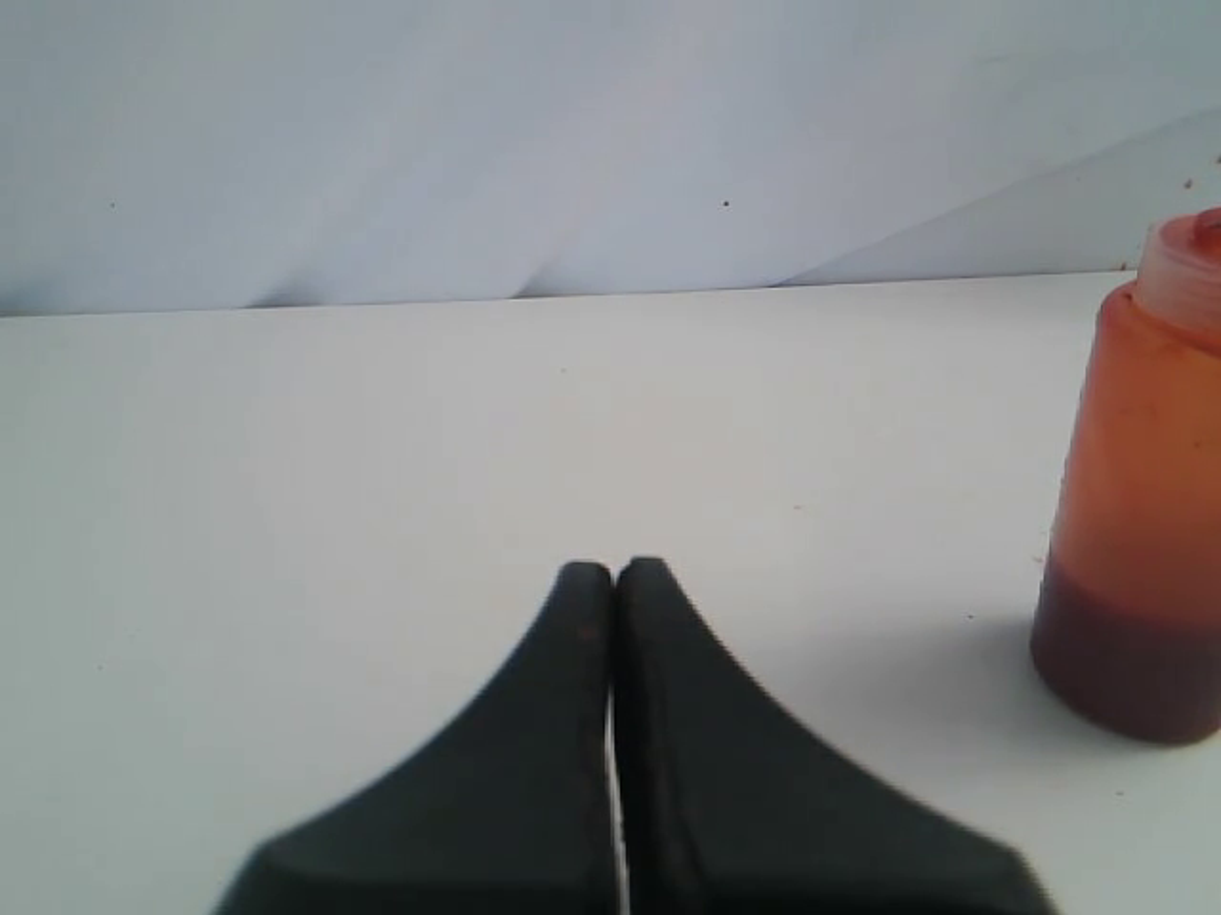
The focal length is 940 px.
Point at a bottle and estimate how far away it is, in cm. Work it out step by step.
Location: (1139, 553)
Opposite edges: (1125, 283), (1125, 734)
Span in the image = 734 - 283 = 451 px
True span ~ 15.3 cm
Depth = focal length * true span / span in the image = 940 * 15.3 / 451 = 31.9 cm
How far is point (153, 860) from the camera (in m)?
0.310
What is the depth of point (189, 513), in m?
0.484
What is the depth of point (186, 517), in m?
0.483
